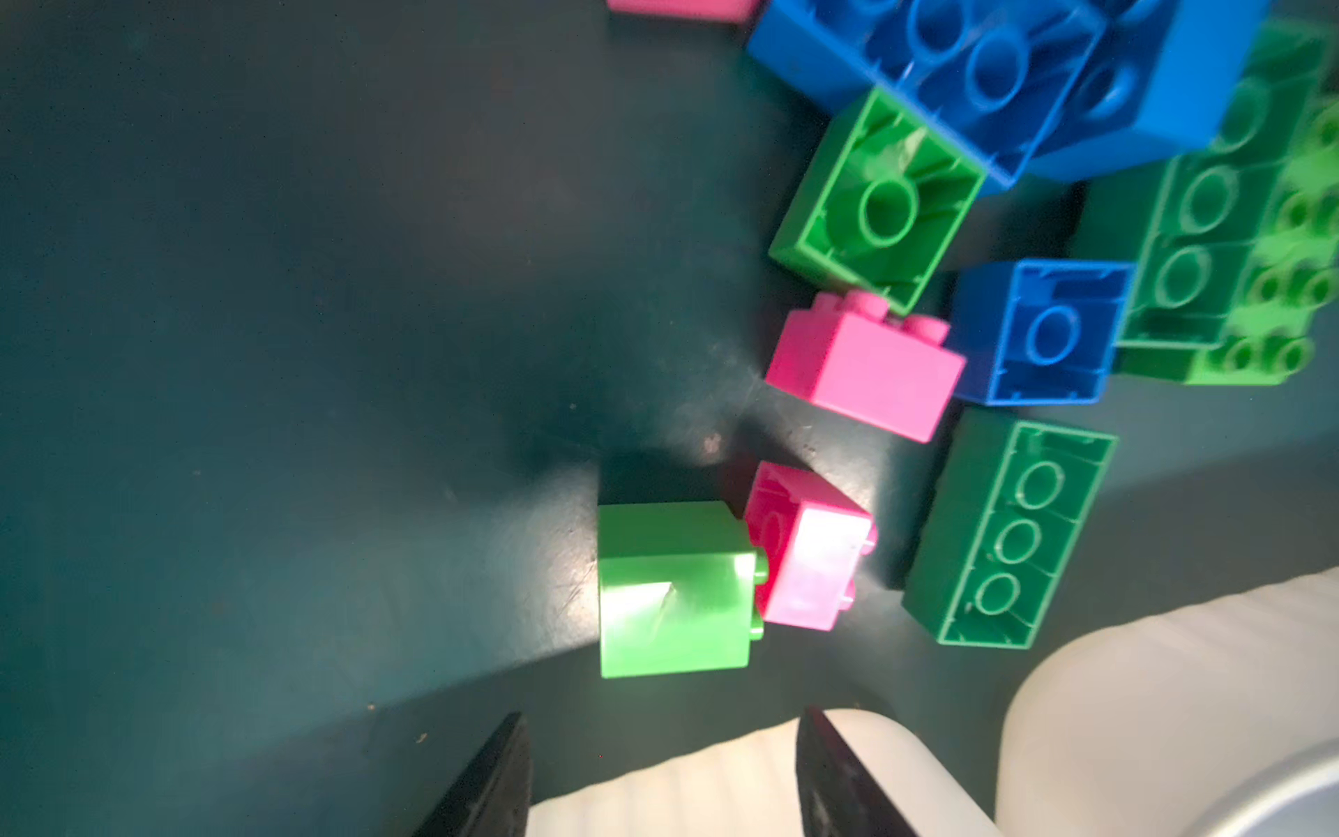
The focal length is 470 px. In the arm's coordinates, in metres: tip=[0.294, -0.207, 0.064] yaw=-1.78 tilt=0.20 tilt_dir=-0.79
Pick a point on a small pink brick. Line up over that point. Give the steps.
Small pink brick: at (872, 367)
Spot straight below the gripper: (648, 633)
Error right in the picture ~ 0.050 m
Error up in the picture ~ 0.061 m
Picture right, in the arm's axes = (cos(yaw), sin(yaw)) = (cos(-1.78), sin(-1.78)) = (-0.208, -0.978)
Picture up, in the arm's axes = (-sin(yaw), cos(yaw)) = (0.978, -0.208)
Move = error right * picture right + error up * picture up = 0.050 * (-0.208, -0.978) + 0.061 * (0.978, -0.208) = (0.049, -0.062) m
New position = tip + move = (0.294, -0.207) + (0.049, -0.062) = (0.343, -0.269) m
Distance to move = sqrt(0.049**2 + (-0.062)**2) = 0.079 m
Lined up before the move (within 0.02 m)? 0.079 >= 0.02, so no
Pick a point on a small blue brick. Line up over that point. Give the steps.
Small blue brick: at (1151, 97)
Spot straight below the gripper: (648, 633)
Error right in the picture ~ 0.101 m
Error up in the picture ~ 0.110 m
Picture right, in the arm's axes = (cos(yaw), sin(yaw)) = (cos(-1.78), sin(-1.78)) = (-0.208, -0.978)
Picture up, in the arm's axes = (-sin(yaw), cos(yaw)) = (0.978, -0.208)
Move = error right * picture right + error up * picture up = 0.101 * (-0.208, -0.978) + 0.110 * (0.978, -0.208) = (0.087, -0.122) m
New position = tip + move = (0.294, -0.207) + (0.087, -0.122) = (0.381, -0.329) m
Distance to move = sqrt(0.087**2 + (-0.122)**2) = 0.150 m
Lined up before the move (within 0.02 m)? 0.150 >= 0.02, so no
